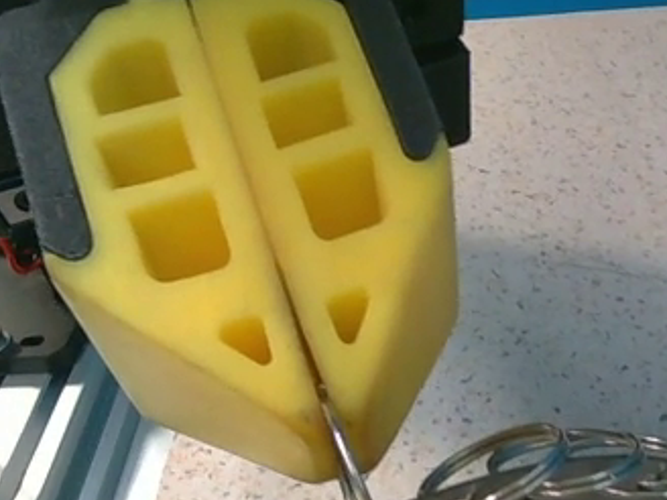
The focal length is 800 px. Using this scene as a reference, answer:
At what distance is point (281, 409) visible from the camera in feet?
0.289

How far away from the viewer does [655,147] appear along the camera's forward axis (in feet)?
1.411

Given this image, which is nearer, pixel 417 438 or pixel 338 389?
pixel 338 389

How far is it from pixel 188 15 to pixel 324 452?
60 millimetres

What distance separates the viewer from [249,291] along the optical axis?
9.3 centimetres

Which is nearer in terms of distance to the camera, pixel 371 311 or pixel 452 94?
pixel 371 311

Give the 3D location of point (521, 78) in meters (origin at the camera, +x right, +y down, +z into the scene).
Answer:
(0.123, -0.112, 0.514)

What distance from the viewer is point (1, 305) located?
0.386 m

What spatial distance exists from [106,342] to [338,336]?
2.8cm

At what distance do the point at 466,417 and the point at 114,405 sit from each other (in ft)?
0.482

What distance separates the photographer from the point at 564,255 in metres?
0.372

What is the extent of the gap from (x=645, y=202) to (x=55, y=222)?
1.162 ft

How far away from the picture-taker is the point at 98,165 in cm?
9.9

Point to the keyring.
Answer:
(548, 472)

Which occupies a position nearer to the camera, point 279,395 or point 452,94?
point 279,395

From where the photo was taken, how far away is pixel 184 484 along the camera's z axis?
0.985ft

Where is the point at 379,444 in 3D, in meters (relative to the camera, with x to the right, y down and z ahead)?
(0.006, 0.023, 0.095)

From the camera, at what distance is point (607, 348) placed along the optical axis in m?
0.321
